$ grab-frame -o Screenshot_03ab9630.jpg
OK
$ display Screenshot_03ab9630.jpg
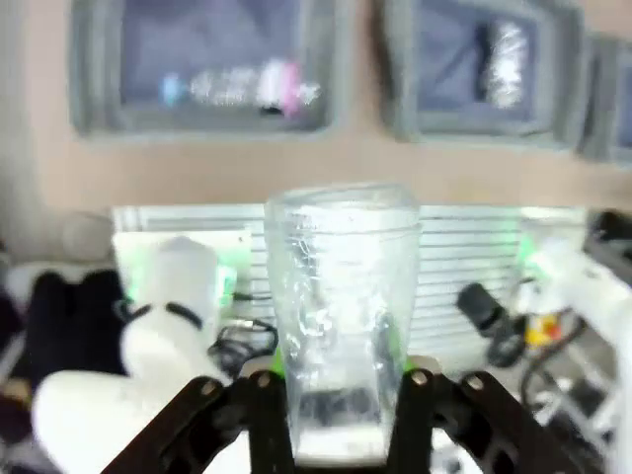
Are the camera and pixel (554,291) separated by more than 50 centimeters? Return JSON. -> {"estimate": true}
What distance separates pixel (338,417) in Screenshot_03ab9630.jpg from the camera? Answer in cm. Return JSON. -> {"estimate_cm": 11.0}
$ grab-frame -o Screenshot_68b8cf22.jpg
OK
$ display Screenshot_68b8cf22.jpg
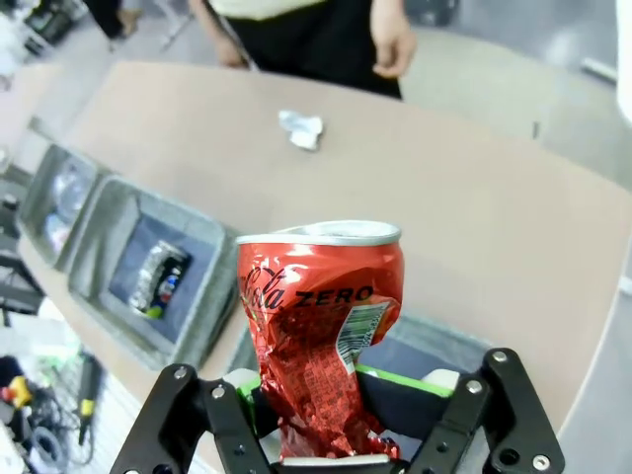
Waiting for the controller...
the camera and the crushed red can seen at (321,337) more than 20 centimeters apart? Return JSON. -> {"estimate": false}
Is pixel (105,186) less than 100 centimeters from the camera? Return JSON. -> {"estimate": true}
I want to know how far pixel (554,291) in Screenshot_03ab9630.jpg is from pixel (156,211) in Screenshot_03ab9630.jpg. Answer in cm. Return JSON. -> {"estimate_cm": 83.3}
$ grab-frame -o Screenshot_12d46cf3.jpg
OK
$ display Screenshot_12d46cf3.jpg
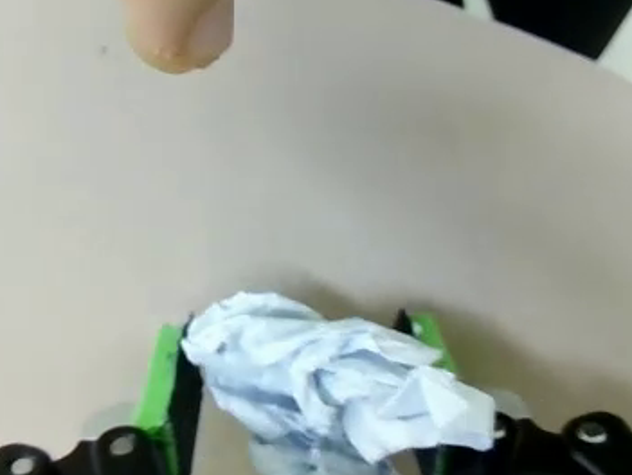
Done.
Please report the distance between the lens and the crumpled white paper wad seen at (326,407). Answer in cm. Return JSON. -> {"estimate_cm": 12.0}
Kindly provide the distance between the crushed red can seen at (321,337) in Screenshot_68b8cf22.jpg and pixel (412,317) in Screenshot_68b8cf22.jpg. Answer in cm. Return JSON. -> {"estimate_cm": 27.3}
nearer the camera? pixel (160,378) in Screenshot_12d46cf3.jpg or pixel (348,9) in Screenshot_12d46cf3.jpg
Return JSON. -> {"estimate": "pixel (160,378) in Screenshot_12d46cf3.jpg"}
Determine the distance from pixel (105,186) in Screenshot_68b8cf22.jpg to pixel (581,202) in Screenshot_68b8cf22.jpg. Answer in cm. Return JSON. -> {"estimate_cm": 70.7}
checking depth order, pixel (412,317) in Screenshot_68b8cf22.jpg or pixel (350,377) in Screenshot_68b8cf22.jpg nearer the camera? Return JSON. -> {"estimate": "pixel (350,377) in Screenshot_68b8cf22.jpg"}
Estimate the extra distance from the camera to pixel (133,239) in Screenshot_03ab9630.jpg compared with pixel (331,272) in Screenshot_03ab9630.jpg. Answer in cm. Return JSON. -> {"estimate_cm": 47.2}
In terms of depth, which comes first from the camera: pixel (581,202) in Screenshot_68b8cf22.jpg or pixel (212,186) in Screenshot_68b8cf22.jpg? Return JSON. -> {"estimate": "pixel (581,202) in Screenshot_68b8cf22.jpg"}
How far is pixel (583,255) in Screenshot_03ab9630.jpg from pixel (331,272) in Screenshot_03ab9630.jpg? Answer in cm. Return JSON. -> {"estimate_cm": 82.6}
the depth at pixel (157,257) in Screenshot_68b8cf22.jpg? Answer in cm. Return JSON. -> {"estimate_cm": 49.2}
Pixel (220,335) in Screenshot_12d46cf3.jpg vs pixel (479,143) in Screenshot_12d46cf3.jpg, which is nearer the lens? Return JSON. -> {"estimate": "pixel (220,335) in Screenshot_12d46cf3.jpg"}
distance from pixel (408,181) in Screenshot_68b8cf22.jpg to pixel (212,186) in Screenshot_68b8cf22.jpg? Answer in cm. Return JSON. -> {"estimate_cm": 30.5}
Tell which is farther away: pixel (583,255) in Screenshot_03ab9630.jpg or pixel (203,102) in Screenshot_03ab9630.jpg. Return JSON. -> {"estimate": "pixel (583,255) in Screenshot_03ab9630.jpg"}
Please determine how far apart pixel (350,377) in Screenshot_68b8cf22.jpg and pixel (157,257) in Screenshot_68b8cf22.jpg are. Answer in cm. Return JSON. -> {"estimate_cm": 45.1}
